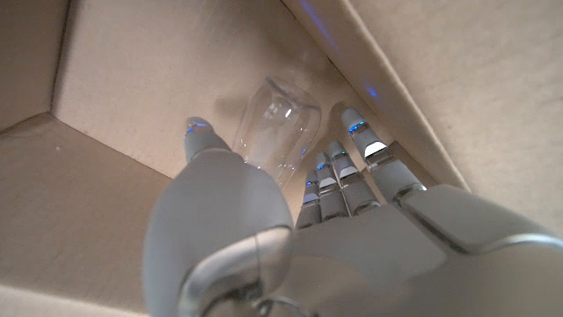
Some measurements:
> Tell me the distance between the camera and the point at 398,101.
The point at 398,101 has a depth from the camera of 8.3 centimeters.
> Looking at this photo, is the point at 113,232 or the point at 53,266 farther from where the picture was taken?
Comparing the point at 53,266 and the point at 113,232, the more distant object is the point at 113,232.
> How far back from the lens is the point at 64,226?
The depth of the point at 64,226 is 14.3 centimeters.
